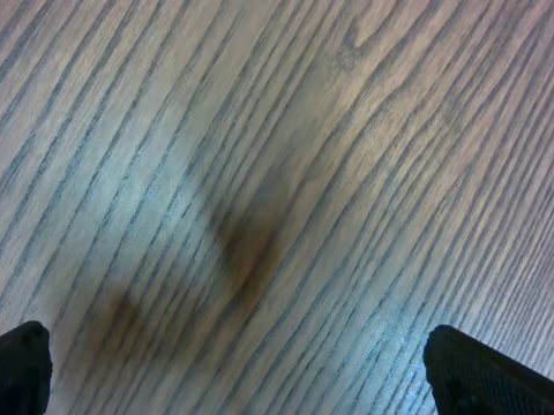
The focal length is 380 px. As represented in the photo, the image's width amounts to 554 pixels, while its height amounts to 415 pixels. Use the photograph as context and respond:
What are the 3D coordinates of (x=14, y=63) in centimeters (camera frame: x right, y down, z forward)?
(-9.9, -5.4, 13.3)

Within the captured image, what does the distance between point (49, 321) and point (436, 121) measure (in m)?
0.173

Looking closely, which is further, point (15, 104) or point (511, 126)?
point (511, 126)

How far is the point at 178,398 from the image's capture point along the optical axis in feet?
0.467

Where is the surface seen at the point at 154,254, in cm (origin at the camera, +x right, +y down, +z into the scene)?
(-4.7, 1.8, 14.1)

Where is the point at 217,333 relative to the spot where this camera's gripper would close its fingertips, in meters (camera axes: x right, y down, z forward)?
(-0.015, 0.015, 0.050)

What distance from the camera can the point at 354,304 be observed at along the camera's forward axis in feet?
0.505

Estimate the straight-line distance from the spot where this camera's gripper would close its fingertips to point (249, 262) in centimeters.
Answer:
5.4

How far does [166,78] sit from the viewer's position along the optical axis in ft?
0.466

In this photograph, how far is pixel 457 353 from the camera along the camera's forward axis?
0.085 metres

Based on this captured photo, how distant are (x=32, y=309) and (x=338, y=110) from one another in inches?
5.57

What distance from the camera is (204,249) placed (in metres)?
0.144

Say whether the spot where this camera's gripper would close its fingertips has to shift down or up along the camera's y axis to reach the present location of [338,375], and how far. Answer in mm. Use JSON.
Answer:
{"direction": "down", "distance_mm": 33}

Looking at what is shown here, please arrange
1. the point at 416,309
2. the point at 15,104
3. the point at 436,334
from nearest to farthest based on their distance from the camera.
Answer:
1. the point at 436,334
2. the point at 15,104
3. the point at 416,309

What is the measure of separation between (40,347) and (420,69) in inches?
6.47

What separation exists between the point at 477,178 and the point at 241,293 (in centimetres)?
10.9

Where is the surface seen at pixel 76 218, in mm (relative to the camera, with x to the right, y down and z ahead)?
(-76, 4, 136)

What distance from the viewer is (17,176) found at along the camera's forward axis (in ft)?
0.435

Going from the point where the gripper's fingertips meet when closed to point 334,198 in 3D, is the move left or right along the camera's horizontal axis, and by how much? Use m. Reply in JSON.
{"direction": "right", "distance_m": 0.030}

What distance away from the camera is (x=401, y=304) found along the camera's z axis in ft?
0.516

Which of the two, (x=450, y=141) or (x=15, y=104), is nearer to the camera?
(x=15, y=104)

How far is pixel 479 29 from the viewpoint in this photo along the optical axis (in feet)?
0.536

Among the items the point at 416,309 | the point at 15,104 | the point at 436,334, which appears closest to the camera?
the point at 436,334

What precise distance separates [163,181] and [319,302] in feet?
0.256

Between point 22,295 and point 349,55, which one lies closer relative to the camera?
point 22,295

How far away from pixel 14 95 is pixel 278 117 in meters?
0.101

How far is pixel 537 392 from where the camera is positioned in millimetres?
65
